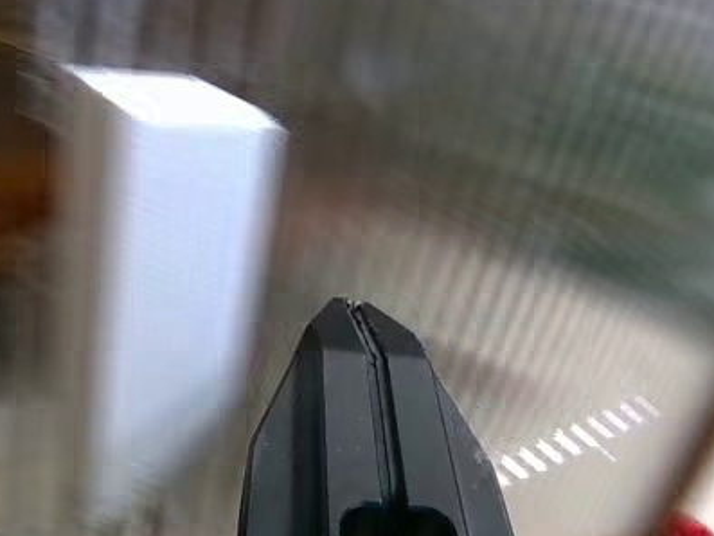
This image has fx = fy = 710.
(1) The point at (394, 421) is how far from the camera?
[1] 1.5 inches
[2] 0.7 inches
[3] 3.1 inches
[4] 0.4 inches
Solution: [3] 3.1 inches
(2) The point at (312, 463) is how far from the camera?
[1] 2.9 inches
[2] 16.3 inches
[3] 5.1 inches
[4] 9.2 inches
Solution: [1] 2.9 inches
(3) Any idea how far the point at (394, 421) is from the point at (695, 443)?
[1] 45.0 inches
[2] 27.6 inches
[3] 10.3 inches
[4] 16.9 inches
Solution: [3] 10.3 inches
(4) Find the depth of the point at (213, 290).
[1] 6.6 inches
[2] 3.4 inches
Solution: [2] 3.4 inches
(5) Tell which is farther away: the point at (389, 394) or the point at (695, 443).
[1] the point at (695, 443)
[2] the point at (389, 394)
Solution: [1] the point at (695, 443)
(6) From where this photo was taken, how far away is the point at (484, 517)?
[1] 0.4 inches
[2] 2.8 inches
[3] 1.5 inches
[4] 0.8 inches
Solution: [2] 2.8 inches
